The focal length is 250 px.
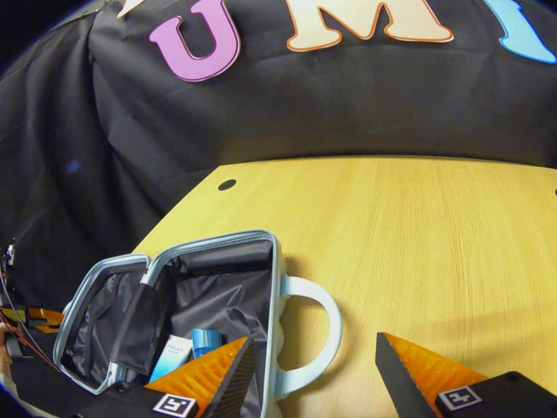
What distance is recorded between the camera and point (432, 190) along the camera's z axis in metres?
0.436

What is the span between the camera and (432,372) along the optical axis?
7.2 centimetres

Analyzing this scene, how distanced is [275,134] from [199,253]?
1.435 ft

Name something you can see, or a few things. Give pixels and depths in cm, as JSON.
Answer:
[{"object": "suitcase", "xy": [181, 315], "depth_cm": 33.3}, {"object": "blue bottle", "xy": [206, 338], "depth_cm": 27.2}, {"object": "pale tube", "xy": [170, 355], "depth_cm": 26.5}]

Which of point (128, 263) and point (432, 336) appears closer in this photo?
point (432, 336)

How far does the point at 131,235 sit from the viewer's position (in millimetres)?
973

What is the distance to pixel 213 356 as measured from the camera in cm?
11.3

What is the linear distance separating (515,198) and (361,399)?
50.6 cm

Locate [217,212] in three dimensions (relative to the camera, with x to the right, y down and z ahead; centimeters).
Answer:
(-15.4, 0.7, 61.6)

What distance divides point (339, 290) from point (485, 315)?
0.689 feet

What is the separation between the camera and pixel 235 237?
1.223 feet

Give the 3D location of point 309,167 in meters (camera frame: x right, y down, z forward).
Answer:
(0.083, -0.131, 0.666)

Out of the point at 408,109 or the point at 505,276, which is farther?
the point at 408,109

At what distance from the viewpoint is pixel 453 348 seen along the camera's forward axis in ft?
0.610

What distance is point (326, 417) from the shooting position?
17.2 cm

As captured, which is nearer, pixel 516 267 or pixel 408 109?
pixel 516 267

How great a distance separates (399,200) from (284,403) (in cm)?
43.4

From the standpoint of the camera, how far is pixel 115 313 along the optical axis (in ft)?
1.133
